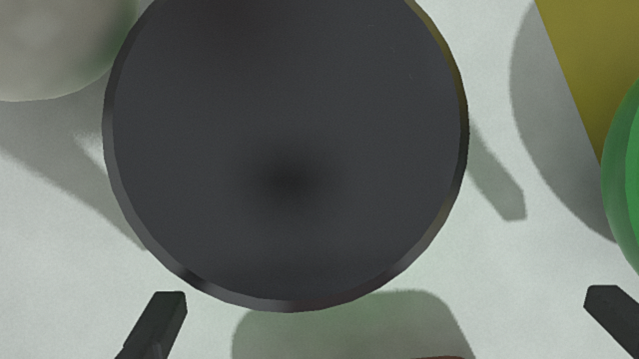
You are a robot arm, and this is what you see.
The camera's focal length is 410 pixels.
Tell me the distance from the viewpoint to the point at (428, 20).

Depth: 0.096 m.

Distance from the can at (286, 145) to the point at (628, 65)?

roughly 0.121 m

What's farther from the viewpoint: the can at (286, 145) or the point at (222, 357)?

The point at (222, 357), I'd say.

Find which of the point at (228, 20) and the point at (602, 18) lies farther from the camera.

The point at (602, 18) is the more distant one.

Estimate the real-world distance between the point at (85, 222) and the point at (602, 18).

Roughly 0.175 m in a straight line.

